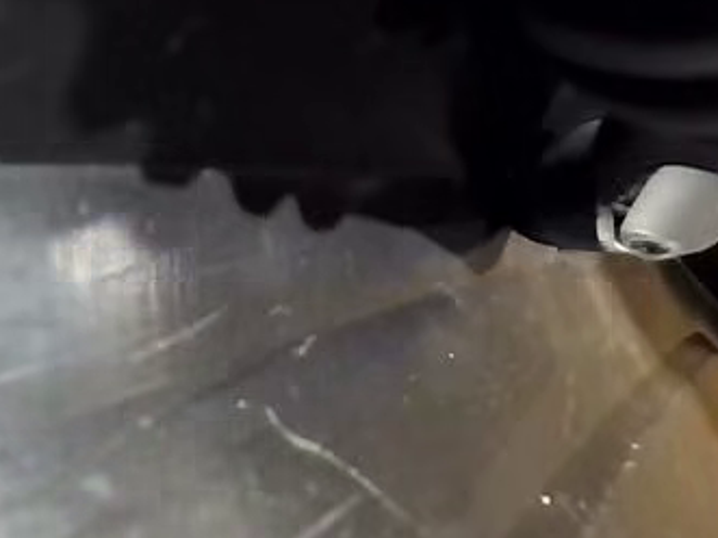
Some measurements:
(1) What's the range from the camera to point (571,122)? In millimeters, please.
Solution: 126 millimeters.
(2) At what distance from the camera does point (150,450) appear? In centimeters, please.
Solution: 7.8 centimeters.
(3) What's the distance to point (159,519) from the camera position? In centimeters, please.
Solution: 7.4 centimeters.
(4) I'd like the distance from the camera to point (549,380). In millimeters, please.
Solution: 132 millimeters.
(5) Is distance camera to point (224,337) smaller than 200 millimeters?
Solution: Yes.
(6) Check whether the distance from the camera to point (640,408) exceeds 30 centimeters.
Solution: No.
